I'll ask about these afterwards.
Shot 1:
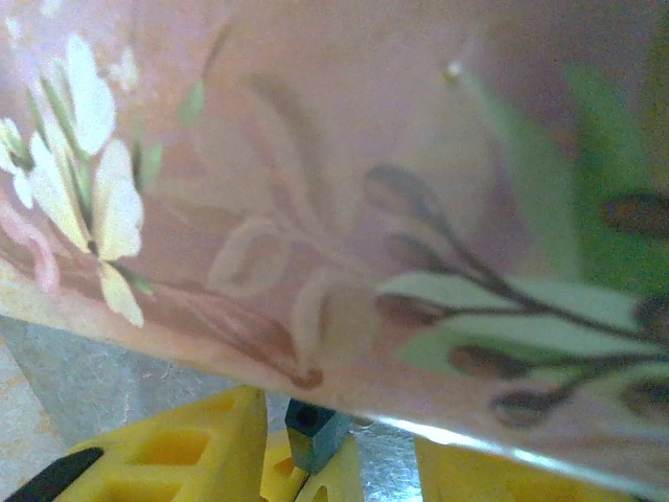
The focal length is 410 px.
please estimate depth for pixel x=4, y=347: 20.0 inches
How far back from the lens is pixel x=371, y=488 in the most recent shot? 7.1 inches
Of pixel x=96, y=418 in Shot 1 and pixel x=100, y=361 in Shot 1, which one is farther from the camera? pixel x=96, y=418 in Shot 1
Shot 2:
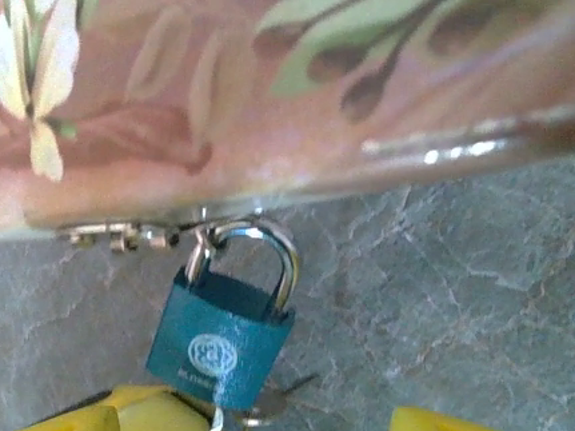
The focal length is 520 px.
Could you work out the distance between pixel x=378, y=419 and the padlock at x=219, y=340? 2.6 inches
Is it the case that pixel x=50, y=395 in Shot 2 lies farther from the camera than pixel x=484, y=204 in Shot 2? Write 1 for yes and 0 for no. 1
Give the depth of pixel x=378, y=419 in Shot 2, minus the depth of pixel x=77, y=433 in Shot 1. -10.8 inches
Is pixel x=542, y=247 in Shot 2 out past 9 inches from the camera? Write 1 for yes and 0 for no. 0
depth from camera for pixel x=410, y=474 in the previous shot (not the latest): 6.4 inches
